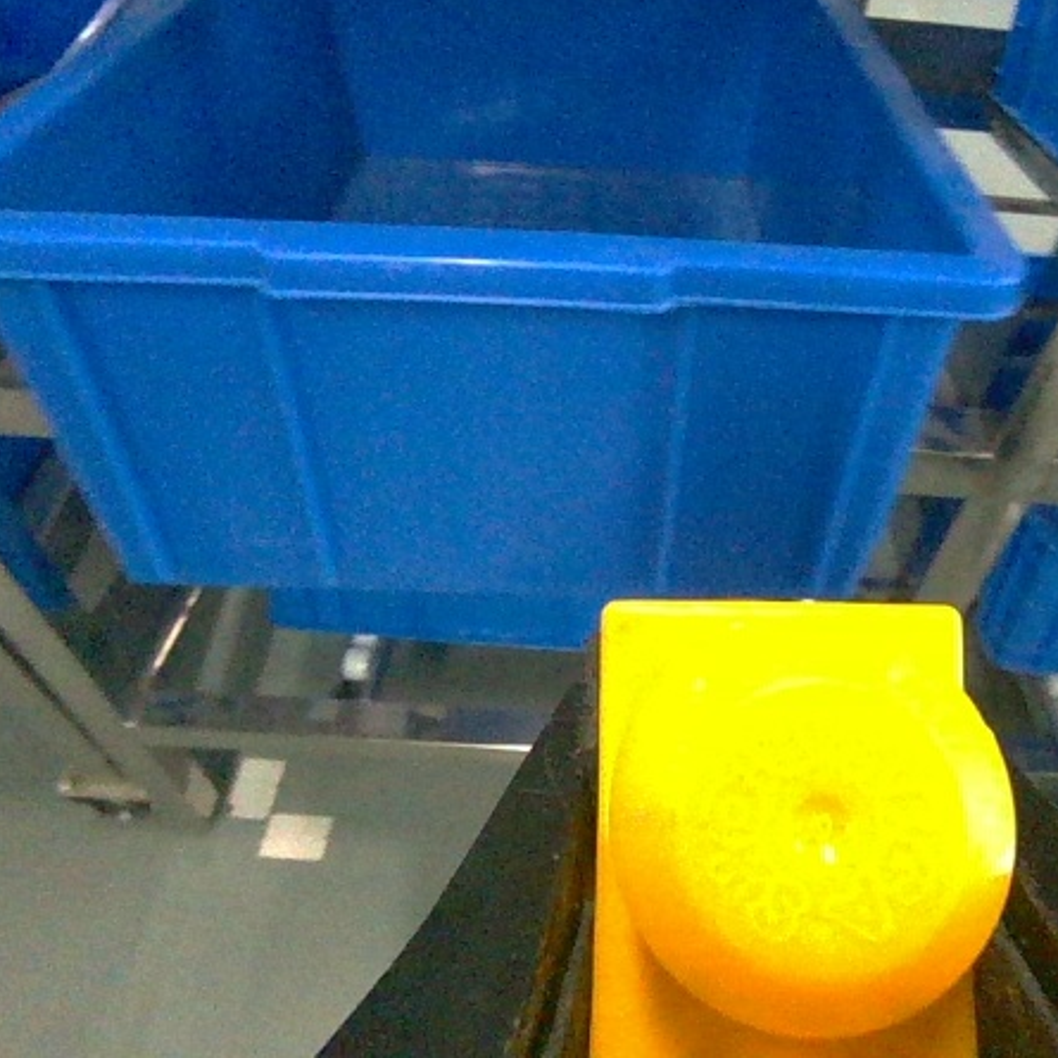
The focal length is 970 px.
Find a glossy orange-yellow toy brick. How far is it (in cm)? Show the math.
Position in the image: (804, 857)
Edge pixels: (597, 821), (1014, 821)
Apparent size = 1014 − 597 = 417 px
Physical size ≈ 3.0 cm
Depth = focal length × physical size / apparent size = 970 × 3.0 / 417 = 7.0 cm
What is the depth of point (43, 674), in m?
0.751
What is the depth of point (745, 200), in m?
0.715
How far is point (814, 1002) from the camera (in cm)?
6.3
